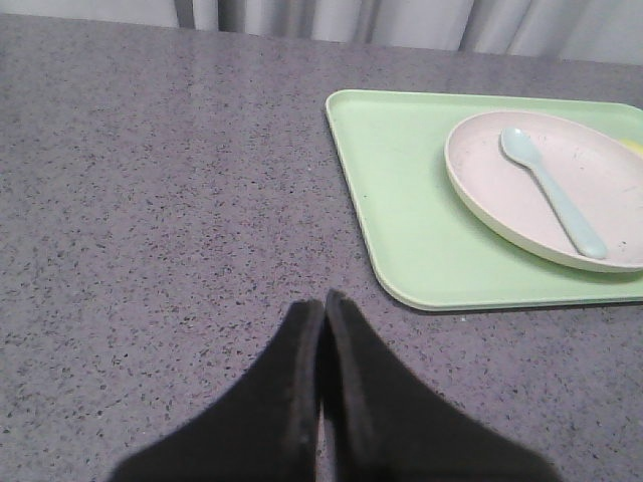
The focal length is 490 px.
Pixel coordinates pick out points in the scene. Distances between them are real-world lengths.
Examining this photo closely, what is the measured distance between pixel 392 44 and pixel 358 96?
0.176 m

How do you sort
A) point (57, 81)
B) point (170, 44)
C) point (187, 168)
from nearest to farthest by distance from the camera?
1. point (187, 168)
2. point (57, 81)
3. point (170, 44)

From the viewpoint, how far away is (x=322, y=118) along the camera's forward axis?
1.555 feet

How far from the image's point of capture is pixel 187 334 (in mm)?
283

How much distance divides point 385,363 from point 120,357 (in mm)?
223

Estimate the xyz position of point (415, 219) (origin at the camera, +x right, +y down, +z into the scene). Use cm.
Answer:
(7.3, 0.1, 38.4)

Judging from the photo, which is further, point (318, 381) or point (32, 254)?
point (32, 254)

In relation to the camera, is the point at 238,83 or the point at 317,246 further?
the point at 238,83

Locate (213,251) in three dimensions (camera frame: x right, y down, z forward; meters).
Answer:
(-0.073, 0.022, 0.332)

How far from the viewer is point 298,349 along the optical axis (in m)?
0.093

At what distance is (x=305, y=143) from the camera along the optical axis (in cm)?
44.1

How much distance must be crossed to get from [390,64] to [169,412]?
1.518 feet

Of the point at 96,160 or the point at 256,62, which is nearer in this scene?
the point at 96,160

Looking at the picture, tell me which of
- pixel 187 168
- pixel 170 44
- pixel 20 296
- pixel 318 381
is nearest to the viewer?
pixel 318 381

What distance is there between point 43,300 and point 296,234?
16.2 cm

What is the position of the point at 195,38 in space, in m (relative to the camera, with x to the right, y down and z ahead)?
(-0.143, -0.203, 0.558)

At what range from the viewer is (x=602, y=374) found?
0.306m

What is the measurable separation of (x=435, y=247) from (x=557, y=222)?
0.111 meters

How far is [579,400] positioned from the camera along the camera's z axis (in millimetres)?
291

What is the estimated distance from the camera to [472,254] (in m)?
0.364

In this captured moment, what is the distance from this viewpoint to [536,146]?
18.64 inches

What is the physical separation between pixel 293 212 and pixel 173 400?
6.40 inches

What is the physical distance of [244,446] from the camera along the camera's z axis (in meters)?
0.062
